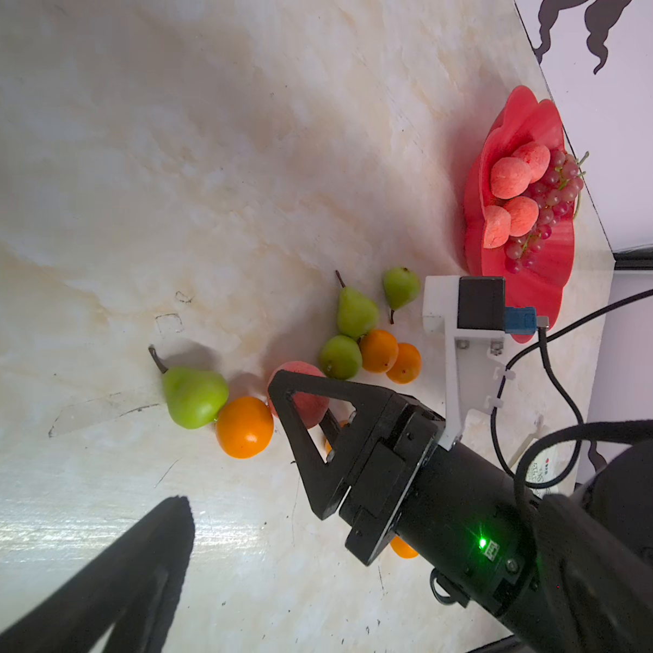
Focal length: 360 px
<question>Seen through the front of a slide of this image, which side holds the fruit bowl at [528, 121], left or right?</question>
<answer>right</answer>
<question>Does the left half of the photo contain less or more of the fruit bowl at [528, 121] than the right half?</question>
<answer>less</answer>
